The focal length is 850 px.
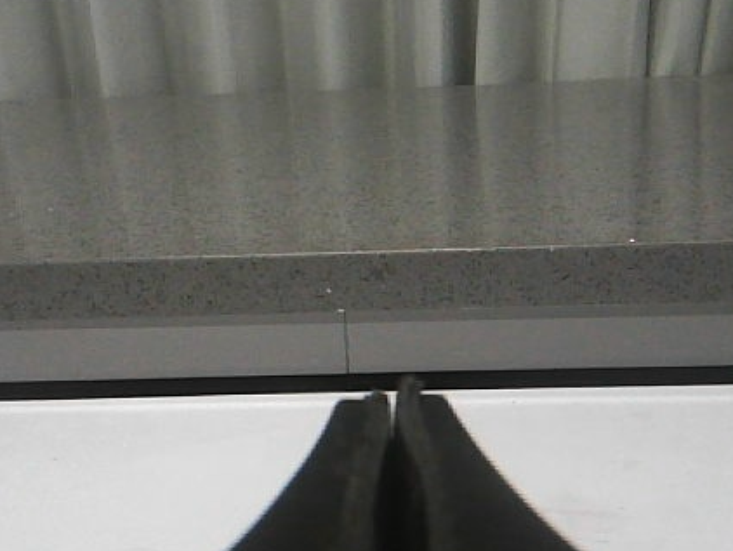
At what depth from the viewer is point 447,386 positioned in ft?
1.828

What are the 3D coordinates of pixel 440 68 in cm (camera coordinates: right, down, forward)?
(9.6, -26.8, 109.4)

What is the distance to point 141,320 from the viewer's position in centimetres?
54.5

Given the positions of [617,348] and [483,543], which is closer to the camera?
[483,543]

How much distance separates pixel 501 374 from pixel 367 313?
9.9 cm

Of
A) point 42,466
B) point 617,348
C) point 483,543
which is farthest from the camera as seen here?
point 617,348

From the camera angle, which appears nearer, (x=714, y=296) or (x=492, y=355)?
(x=714, y=296)

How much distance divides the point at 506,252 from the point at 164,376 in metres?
0.237

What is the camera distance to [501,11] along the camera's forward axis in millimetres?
1066

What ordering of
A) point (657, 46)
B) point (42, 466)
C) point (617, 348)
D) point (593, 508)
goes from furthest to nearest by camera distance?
point (657, 46) > point (617, 348) > point (42, 466) > point (593, 508)

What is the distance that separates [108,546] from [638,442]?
11.27 inches

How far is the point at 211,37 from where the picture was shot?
3.601 feet

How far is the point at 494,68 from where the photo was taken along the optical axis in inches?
43.01

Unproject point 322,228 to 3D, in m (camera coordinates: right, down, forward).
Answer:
(-0.029, -0.031, 0.563)

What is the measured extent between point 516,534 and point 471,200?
20.96 inches

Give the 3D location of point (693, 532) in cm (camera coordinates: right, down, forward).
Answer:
(15.5, 12.2, 40.6)

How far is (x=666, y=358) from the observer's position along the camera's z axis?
53.2cm

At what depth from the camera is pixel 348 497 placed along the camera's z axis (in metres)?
0.092

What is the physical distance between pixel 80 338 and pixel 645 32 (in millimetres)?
816

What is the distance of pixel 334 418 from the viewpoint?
116mm

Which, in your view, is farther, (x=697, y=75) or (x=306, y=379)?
(x=697, y=75)

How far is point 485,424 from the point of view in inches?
19.86

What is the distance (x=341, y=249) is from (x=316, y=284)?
26 millimetres
